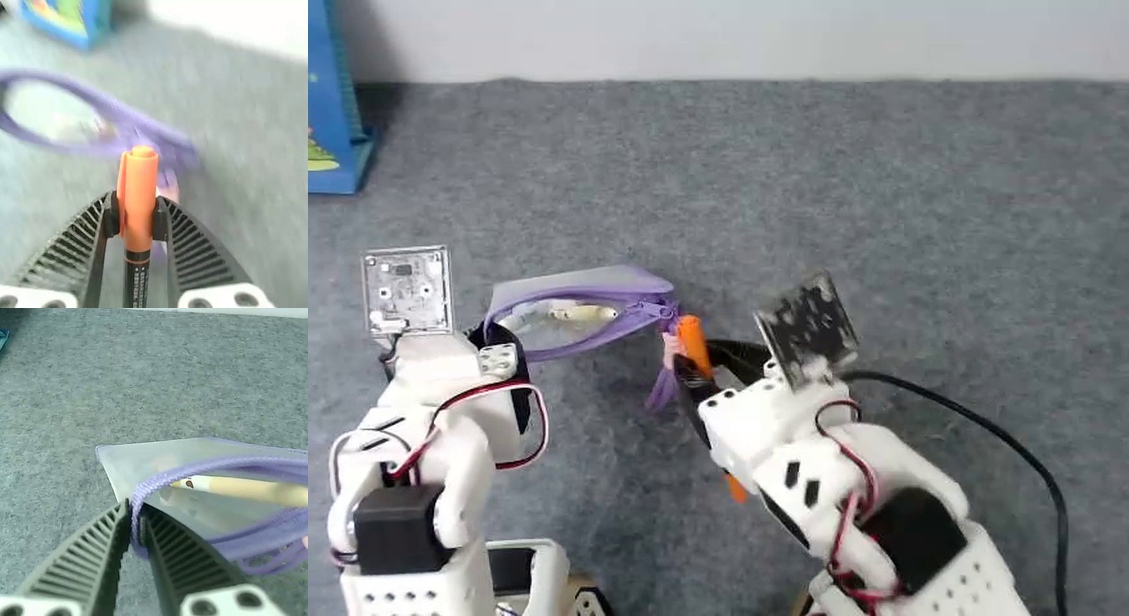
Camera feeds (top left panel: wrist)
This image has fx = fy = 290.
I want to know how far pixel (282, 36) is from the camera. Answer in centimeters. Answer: 41.6 centimeters
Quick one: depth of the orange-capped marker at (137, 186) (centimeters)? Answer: 11.8 centimeters
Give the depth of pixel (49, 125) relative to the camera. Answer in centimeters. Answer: 40.6 centimeters
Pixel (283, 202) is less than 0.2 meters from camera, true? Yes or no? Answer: no
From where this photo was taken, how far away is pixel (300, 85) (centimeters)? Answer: 39.6 centimeters
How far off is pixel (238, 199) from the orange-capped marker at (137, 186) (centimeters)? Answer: 21.2 centimeters
